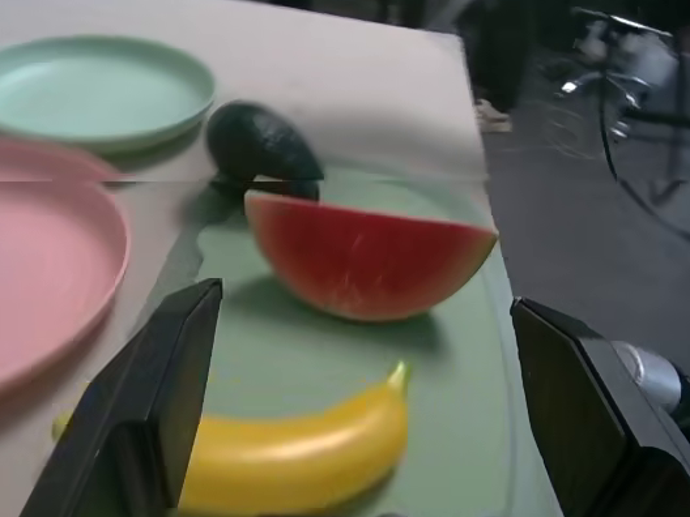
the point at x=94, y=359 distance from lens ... 0.25 meters
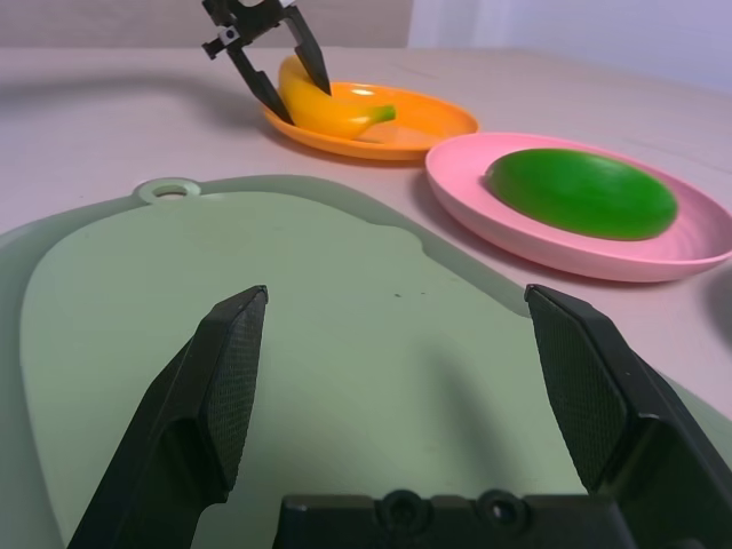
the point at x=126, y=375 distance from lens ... 0.16 meters
